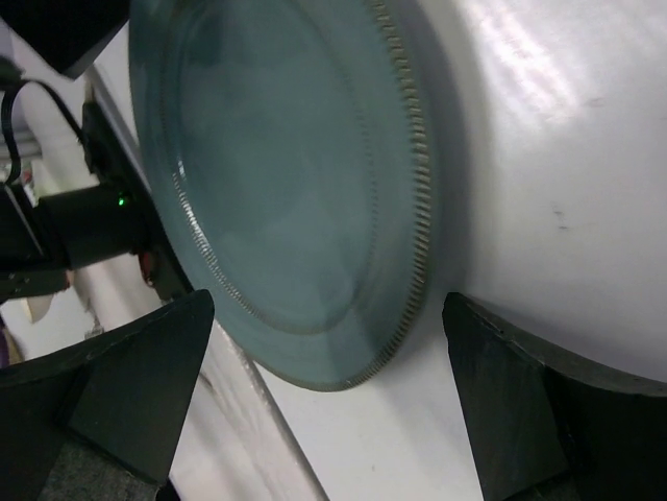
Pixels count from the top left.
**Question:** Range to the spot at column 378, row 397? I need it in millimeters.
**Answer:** 201 millimeters.

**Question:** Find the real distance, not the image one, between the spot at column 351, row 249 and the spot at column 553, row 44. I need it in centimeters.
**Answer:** 10 centimeters.

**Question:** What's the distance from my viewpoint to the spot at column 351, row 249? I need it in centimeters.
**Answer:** 17 centimeters.

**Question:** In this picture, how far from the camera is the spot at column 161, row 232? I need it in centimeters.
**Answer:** 33 centimeters.

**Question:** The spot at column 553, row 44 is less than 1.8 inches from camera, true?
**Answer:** Nope.

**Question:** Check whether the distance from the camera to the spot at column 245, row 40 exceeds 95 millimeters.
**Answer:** Yep.

